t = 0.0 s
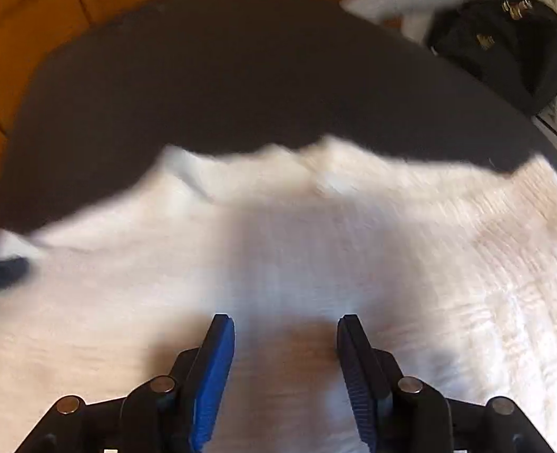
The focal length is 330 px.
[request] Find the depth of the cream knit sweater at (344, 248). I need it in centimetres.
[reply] 17.3 centimetres
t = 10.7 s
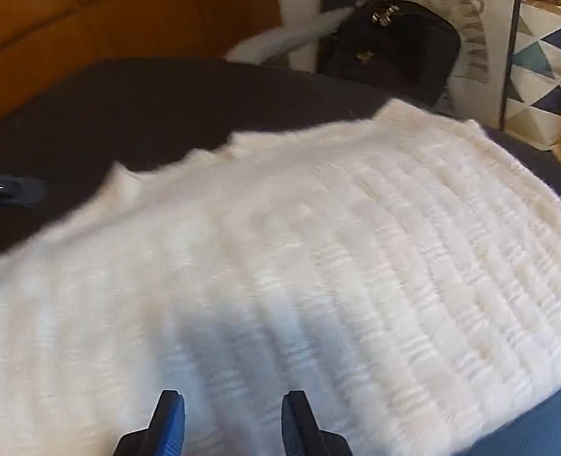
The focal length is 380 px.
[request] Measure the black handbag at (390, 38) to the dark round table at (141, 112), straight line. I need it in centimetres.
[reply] 46.5 centimetres
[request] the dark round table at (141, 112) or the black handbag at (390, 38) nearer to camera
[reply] the dark round table
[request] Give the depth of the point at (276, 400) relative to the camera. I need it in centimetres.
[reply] 12.9 centimetres
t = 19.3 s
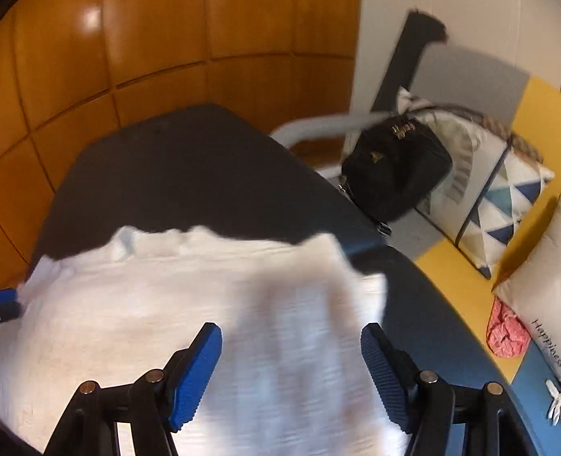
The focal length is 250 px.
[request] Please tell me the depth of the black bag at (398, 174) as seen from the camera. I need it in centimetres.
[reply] 51.3 centimetres
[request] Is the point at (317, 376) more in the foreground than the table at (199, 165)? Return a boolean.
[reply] true
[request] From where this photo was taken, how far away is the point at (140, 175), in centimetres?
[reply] 43.2 centimetres
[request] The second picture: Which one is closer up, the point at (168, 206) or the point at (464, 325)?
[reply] the point at (464, 325)
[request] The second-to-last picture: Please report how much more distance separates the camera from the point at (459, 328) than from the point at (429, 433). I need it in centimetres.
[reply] 3.0 centimetres
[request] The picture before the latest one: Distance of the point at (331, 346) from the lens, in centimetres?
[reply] 14.3 centimetres
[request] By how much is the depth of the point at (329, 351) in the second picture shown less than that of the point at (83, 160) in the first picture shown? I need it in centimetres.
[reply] 16.6 centimetres
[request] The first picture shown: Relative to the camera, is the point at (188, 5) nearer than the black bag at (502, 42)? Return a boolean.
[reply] false
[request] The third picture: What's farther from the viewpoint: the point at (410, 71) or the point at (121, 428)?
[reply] the point at (410, 71)
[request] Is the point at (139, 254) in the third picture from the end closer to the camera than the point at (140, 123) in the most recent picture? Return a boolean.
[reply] true
